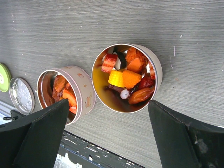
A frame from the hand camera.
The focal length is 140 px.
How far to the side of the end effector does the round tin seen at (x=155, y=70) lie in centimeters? Right 6.6cm.
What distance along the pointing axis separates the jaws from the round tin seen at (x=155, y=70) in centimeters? 5.8cm.
